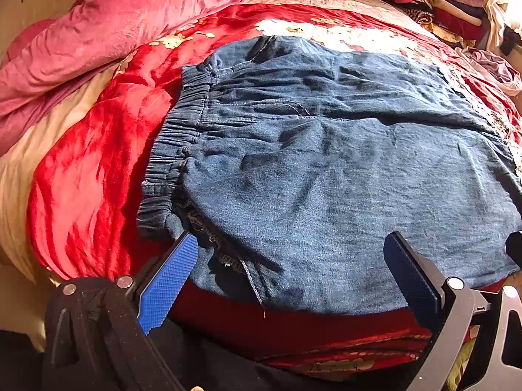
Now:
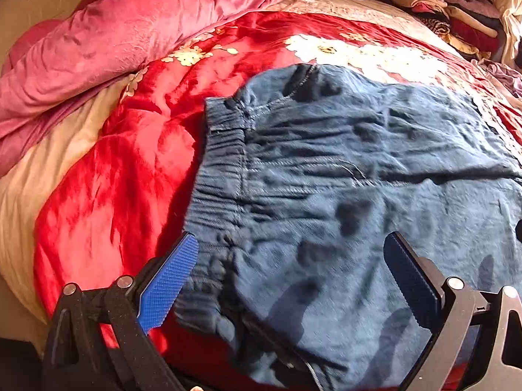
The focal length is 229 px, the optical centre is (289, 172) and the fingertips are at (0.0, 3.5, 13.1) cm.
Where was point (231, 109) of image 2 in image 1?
[201, 71]
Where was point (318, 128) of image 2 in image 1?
[269, 78]
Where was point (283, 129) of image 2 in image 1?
[239, 79]
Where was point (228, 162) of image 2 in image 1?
[194, 104]
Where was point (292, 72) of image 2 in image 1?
[254, 43]
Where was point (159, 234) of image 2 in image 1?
[135, 162]
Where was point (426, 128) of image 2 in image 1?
[377, 82]
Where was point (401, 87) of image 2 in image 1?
[357, 53]
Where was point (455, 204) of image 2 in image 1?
[403, 140]
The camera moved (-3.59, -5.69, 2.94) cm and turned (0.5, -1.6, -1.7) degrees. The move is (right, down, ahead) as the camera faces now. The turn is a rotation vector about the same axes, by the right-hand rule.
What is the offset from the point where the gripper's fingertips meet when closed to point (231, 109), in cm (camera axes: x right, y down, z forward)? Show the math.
In image 1: (201, 71)
Lens distortion: too large to triangulate
Estimated depth ≈ 20.3 cm
Right of the camera ≈ -5.4 cm
Down from the camera ≈ -5.9 cm
From the fingertips = (right, down, depth) − fingertips = (-5.4, -5.9, 20.3) − (0.0, 3.5, 13.1) = (-5.4, -9.4, 7.2) cm
If I closed now, would that point be between the fingertips? no
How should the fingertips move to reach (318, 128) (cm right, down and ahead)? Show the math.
In image 1: (269, 78)
Lens distortion: too large to triangulate
Estimated depth ≈ 18.9 cm
Right of the camera = (x − centre x) × depth ÷ focal length = (318 − 289) × 18.9 ÷ 229 = 2.4 cm
Down from the camera = (y − centre y) × depth ÷ focal length = (128 − 172) × 18.9 ÷ 229 = -3.6 cm
From the fingertips = (right, down, depth) − fingertips = (2.4, -3.6, 18.9) − (0.0, 3.5, 13.1) = (2.4, -7.1, 5.8) cm
If I closed now, would that point be between the fingertips? no
